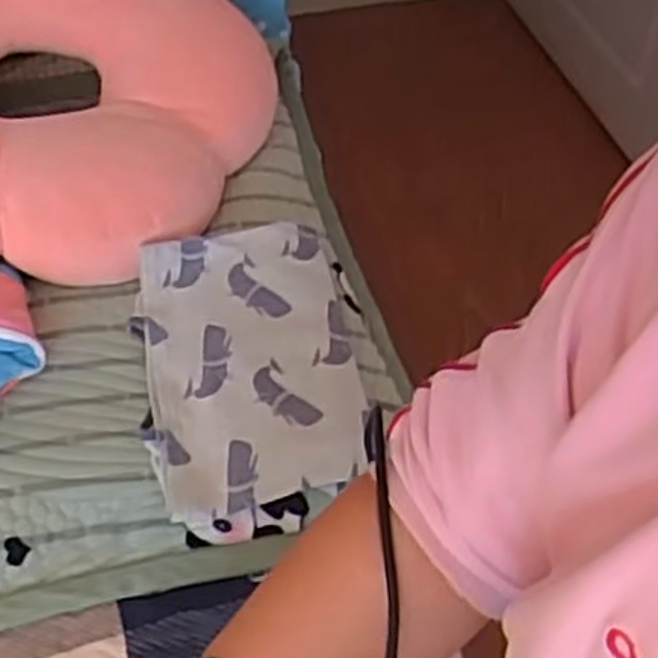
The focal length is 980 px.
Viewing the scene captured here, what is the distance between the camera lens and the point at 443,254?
6.171ft

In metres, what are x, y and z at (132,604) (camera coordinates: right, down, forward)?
(-0.169, 0.237, 0.838)

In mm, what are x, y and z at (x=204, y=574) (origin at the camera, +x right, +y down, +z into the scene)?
(-108, 213, 850)

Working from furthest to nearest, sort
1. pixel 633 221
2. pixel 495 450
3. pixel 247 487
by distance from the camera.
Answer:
pixel 247 487 → pixel 495 450 → pixel 633 221

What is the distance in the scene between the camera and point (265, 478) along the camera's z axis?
861 mm

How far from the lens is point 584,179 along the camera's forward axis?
2.049 metres

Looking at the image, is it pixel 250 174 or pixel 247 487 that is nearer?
pixel 247 487

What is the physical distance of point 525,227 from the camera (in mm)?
1925

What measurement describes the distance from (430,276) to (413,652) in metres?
1.426

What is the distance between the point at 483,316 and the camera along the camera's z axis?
1852 mm

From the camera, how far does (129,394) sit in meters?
0.959

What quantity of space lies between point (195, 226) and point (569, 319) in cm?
78.5

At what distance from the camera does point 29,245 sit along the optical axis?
101.3 centimetres

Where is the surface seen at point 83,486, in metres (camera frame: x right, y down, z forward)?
(-0.224, 0.144, 0.889)

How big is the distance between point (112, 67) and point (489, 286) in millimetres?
953

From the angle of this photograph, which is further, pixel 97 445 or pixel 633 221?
pixel 97 445

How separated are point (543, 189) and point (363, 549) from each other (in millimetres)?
1691

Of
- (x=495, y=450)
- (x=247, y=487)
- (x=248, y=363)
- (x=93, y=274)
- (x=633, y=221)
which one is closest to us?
(x=633, y=221)

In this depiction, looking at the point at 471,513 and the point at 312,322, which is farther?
the point at 312,322

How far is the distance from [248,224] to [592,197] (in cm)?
111.0

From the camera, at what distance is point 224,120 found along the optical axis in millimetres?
1145

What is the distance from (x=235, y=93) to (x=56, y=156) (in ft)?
0.796

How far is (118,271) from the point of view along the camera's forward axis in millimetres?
1058
